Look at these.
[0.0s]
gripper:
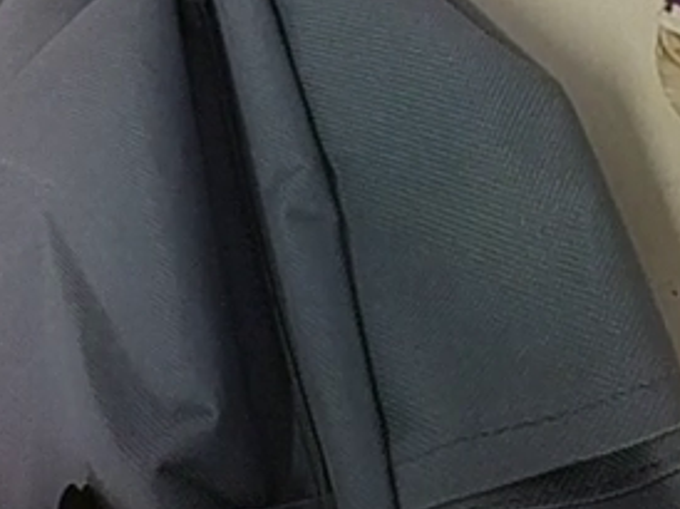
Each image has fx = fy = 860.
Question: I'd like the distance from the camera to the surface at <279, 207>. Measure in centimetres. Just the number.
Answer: 18.2

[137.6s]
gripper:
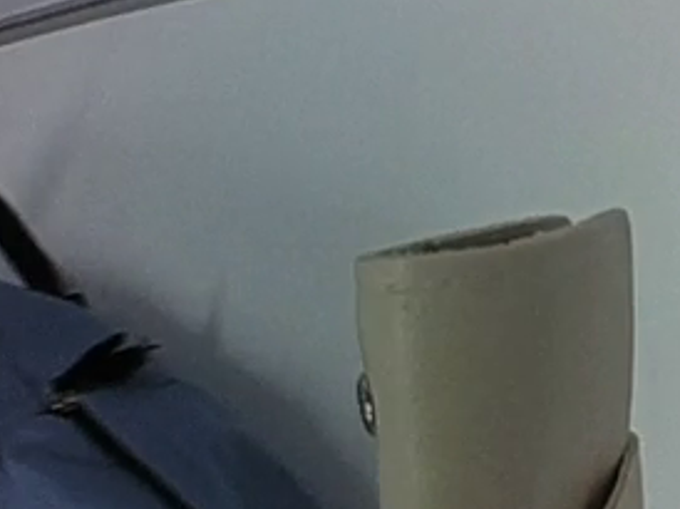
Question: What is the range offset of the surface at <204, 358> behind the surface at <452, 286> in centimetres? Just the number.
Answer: 38.1

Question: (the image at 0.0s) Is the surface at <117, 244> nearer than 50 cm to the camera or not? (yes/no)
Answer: Yes.

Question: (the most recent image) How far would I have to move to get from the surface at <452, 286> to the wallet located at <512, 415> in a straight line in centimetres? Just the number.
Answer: 2.1

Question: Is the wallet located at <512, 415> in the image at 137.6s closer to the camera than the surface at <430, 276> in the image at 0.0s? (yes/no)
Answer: Yes.

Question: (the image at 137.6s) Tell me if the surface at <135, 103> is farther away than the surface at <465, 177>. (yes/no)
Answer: Yes.

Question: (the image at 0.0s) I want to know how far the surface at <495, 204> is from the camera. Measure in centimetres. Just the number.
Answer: 15.6

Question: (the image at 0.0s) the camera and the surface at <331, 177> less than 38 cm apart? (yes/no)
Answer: Yes.

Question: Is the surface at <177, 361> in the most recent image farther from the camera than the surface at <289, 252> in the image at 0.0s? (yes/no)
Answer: Yes.

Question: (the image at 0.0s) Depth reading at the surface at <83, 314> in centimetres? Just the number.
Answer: 21.6

